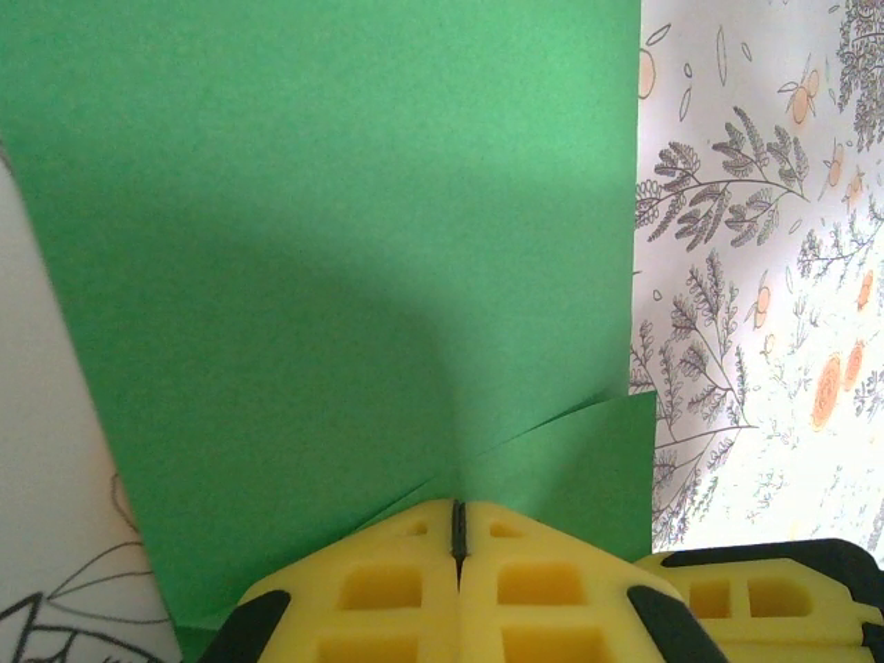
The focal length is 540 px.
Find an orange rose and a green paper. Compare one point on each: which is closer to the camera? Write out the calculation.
Orange rose: at (830, 380), depth ≈ 24.4 cm
Green paper: at (333, 224), depth ≈ 7.0 cm
Comparison: 7.0 < 24.4
Answer: green paper
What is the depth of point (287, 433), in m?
0.07
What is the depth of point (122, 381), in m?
0.06
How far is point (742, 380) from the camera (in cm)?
17.4
